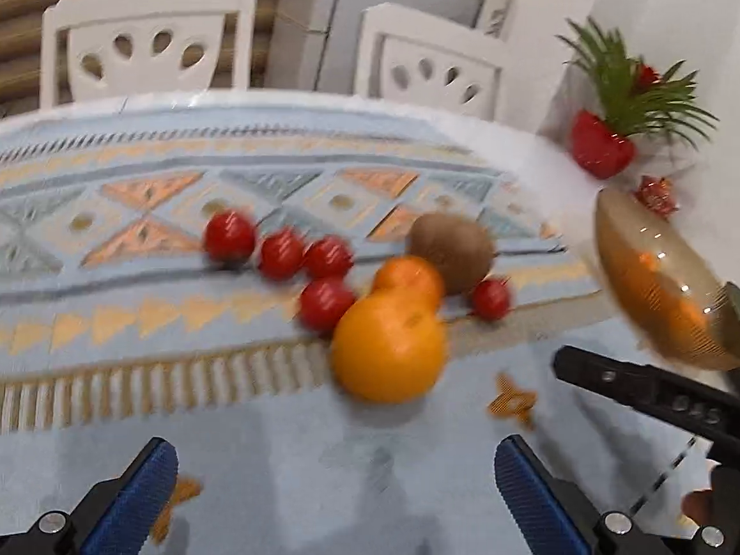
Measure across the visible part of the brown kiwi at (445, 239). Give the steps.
Actual size ≈ 5.7 cm
Endpoints: (422, 214), (482, 279)
Apparent size = √((482 - 422)² + (279 - 214)²) = 88 px
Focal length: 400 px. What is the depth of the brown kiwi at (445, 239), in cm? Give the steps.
Depth = focal length · actual size / apparent size = 400 · 5.7 / 88 = 25.9 cm
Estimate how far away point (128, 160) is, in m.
0.284
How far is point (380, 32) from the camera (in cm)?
55.3
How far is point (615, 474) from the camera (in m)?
0.195
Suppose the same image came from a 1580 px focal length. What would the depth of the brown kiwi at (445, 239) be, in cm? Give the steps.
Depth = focal length · actual size / apparent size = 1580 · 5.7 / 88 = 102.3 cm
